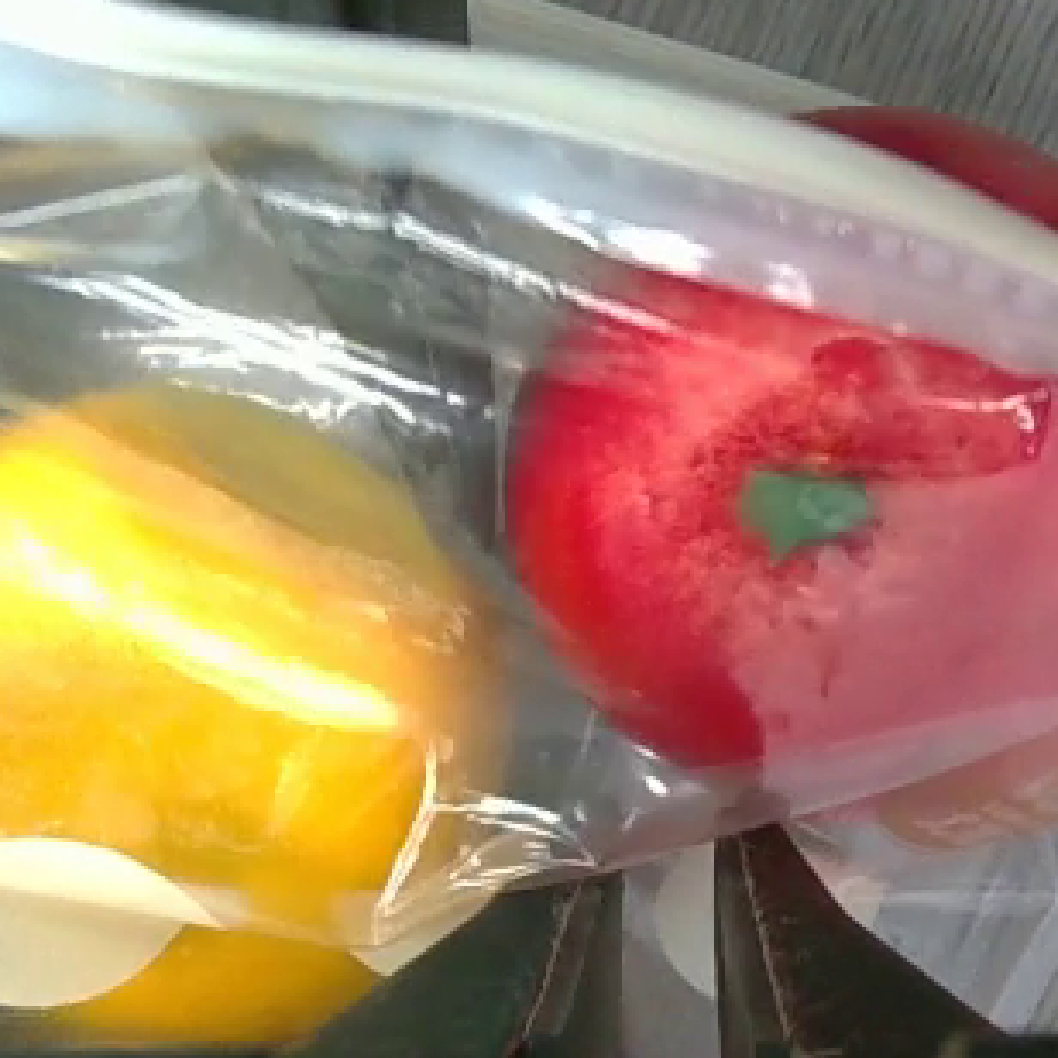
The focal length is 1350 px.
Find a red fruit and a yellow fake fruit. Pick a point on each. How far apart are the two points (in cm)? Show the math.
Red fruit: at (833, 554), depth ≈ 11.6 cm
Yellow fake fruit: at (156, 630), depth ≈ 12.0 cm
Gap in the image plane ≈ 6.0 cm
Depth gap = 12.0 - 11.6 = 0.4 cm
Distance = sqrt(gap in the image plane^2 + depth gap^2) = sqrt(6.0^2 + 0.4^2) = 6.0 cm
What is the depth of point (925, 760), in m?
0.13
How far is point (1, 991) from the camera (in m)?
0.12
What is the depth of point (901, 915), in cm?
20.5
